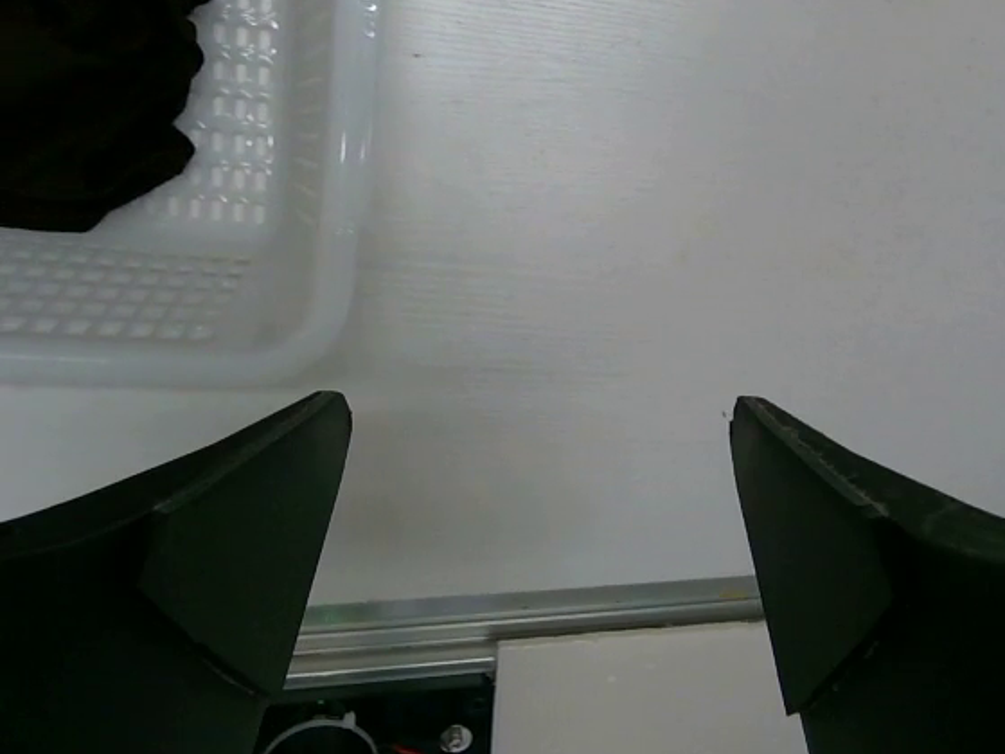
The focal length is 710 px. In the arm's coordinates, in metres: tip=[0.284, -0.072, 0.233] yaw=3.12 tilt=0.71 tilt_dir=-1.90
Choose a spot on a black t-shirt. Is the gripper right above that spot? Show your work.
Black t-shirt: at (88, 54)
Going straight down, the gripper lands at: (444, 271)
Error right in the image: about -0.136 m
Error up in the image: about 0.093 m
Image right, in the arm's axes = (cos(yaw), sin(yaw)) = (cos(3.12), sin(3.12)) = (-1.000, 0.022)
Image up, in the arm's axes = (-sin(yaw), cos(yaw)) = (-0.022, -1.000)
Move = error right * image right + error up * image up = -0.136 * (-1.000, 0.022) + 0.093 * (-0.022, -1.000) = (0.134, -0.096) m
Goal = tip + move = (0.284, -0.072) + (0.134, -0.096) = (0.418, -0.168) m
Distance to move = sqrt(0.134^2 + (-0.096)^2) = 0.165 m
Lined up (within 0.02 m)? 0.165 >= 0.02, so no
